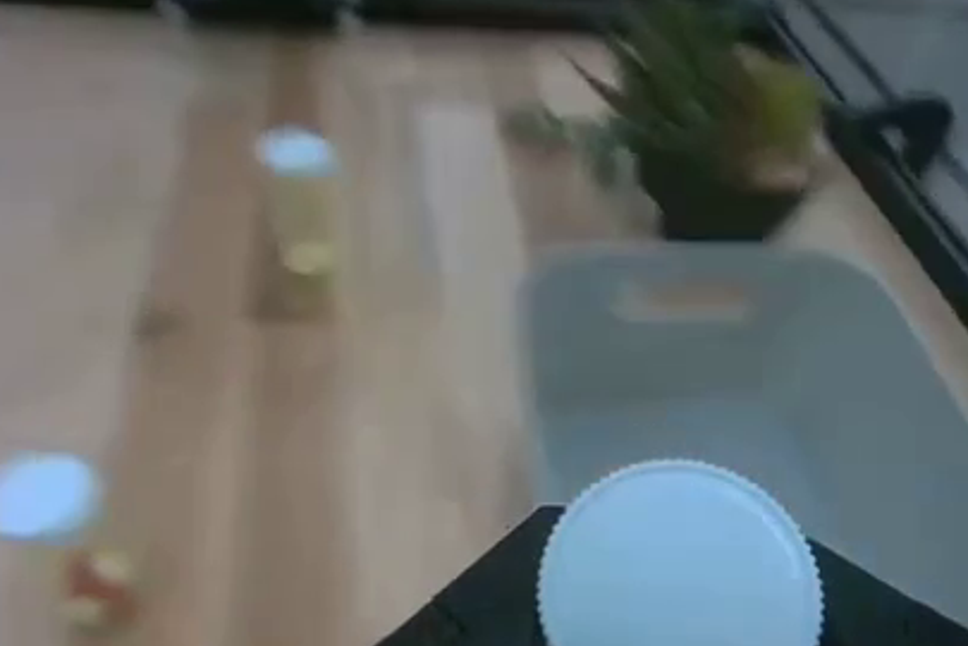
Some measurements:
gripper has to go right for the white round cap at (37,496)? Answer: no
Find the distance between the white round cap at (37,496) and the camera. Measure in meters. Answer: 0.196m
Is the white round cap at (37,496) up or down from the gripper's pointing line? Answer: down
